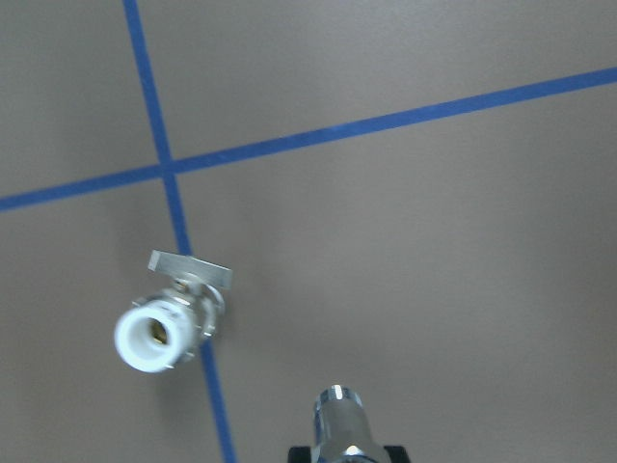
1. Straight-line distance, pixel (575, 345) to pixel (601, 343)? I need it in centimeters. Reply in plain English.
Pixel (601, 343) lies at a distance from pixel (575, 345) of about 1.8 cm.
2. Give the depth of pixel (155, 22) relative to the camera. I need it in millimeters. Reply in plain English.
Pixel (155, 22) has a depth from the camera of 321 mm.
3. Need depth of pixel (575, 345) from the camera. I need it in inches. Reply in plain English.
The depth of pixel (575, 345) is 12.1 in.
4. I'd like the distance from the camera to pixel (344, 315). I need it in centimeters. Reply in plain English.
The depth of pixel (344, 315) is 31.7 cm.
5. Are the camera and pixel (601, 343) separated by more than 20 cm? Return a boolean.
True
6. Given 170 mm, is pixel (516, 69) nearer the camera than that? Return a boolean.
False
